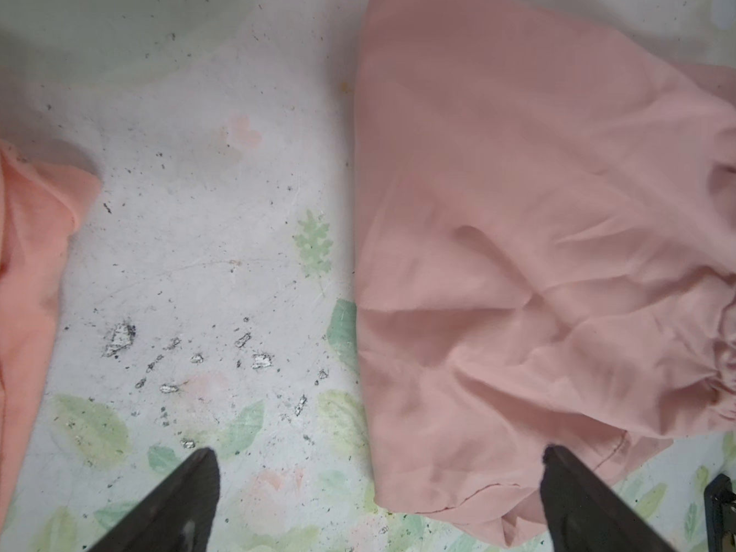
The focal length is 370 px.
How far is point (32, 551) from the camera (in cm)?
18.5
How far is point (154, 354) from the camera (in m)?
0.192
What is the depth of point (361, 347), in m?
0.214
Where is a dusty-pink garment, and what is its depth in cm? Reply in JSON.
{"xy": [585, 229], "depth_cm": 18.0}
